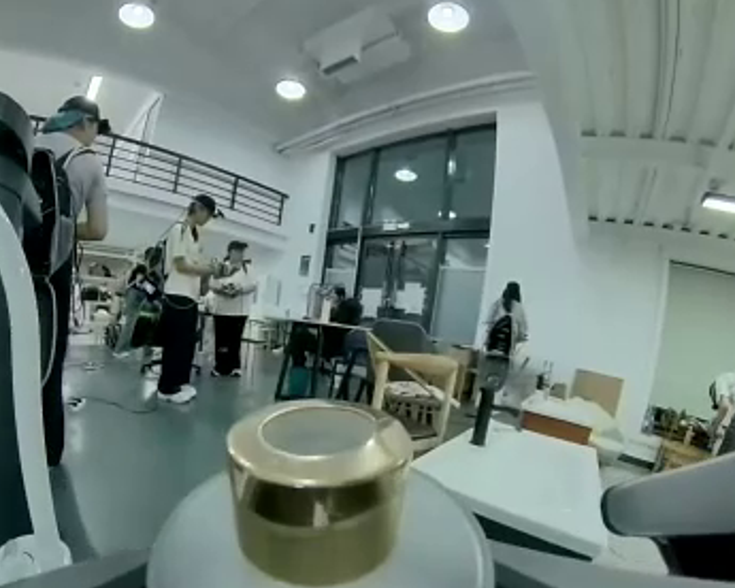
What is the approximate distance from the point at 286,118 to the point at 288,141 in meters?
0.463

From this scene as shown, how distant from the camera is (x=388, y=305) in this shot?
5.740 meters

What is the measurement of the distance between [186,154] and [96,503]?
5902 millimetres

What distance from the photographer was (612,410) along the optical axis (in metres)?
3.379

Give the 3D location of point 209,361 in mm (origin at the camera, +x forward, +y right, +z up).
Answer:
(3376, -1810, -708)

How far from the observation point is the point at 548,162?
4340 millimetres

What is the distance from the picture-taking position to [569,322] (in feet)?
12.844

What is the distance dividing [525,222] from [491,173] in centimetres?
115.4

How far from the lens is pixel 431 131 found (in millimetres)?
5601

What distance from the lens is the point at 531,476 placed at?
2.152 ft

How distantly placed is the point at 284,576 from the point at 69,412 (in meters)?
2.404

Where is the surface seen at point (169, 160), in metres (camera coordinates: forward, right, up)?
(4.949, -3.208, 2.442)

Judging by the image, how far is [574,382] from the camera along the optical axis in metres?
3.723

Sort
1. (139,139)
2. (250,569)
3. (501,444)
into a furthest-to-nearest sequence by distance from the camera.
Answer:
(139,139) → (501,444) → (250,569)

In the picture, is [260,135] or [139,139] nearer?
[139,139]

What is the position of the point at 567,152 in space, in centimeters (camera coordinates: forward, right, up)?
(244.4, 156.9, 118.2)

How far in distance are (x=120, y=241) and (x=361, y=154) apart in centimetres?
462.0

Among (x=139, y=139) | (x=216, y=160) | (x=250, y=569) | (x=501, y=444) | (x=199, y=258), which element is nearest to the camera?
(x=250, y=569)

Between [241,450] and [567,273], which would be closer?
[241,450]

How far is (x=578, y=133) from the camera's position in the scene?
2263 millimetres

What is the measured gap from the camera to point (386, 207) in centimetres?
602.5

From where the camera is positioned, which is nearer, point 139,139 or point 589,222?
point 589,222

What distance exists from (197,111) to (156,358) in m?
4.641
